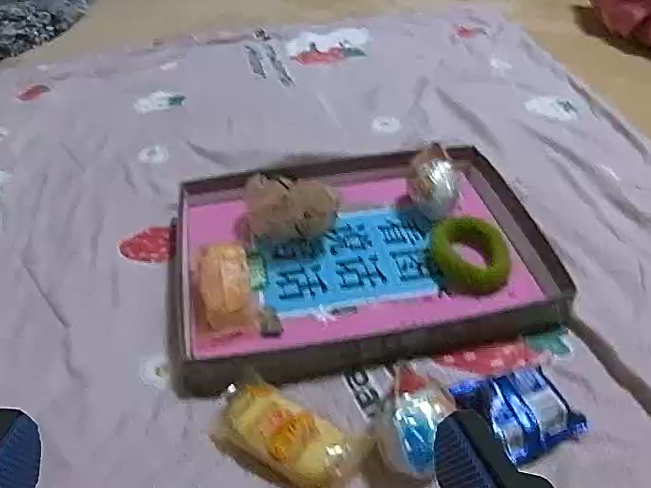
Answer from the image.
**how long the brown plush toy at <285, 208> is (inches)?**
3.1in

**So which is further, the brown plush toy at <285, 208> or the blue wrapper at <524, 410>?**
the brown plush toy

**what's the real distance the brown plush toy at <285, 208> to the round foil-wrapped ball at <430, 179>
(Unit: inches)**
5.3in

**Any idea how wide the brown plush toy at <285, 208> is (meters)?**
0.051m

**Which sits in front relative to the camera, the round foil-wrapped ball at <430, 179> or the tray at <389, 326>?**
the tray

